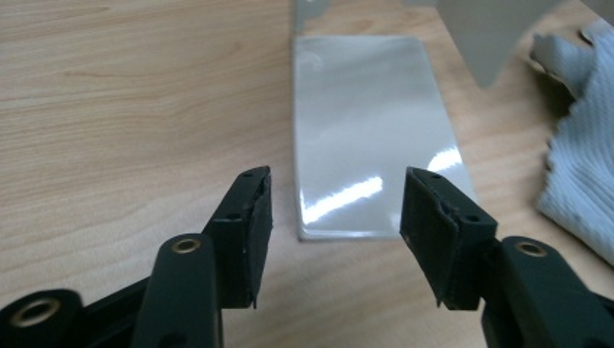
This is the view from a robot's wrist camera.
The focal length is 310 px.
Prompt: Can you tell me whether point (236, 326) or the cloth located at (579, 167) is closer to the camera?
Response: point (236, 326)

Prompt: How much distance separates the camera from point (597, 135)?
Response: 16.5 cm

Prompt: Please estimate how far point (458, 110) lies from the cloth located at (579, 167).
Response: 6.7 cm

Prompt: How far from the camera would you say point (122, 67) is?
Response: 17.8 cm

